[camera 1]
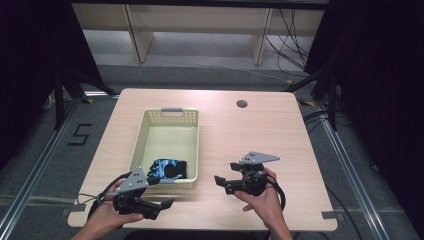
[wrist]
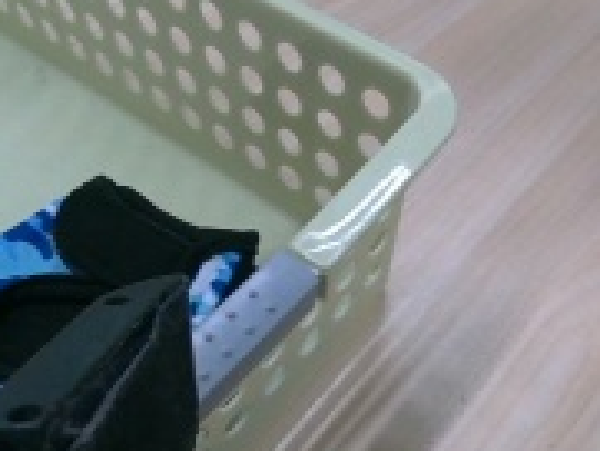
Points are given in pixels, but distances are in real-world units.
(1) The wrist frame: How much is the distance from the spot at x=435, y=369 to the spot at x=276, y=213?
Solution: approx 80 millimetres
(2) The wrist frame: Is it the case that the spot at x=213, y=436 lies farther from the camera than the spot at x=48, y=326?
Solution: No.
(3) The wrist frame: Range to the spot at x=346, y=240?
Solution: The camera is 148 millimetres from the spot at x=346, y=240.
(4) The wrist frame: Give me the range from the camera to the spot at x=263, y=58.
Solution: That's 216 millimetres.
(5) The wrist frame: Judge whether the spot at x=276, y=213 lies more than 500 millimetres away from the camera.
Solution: No.
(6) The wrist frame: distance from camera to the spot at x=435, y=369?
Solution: Somewhere near 219 millimetres.
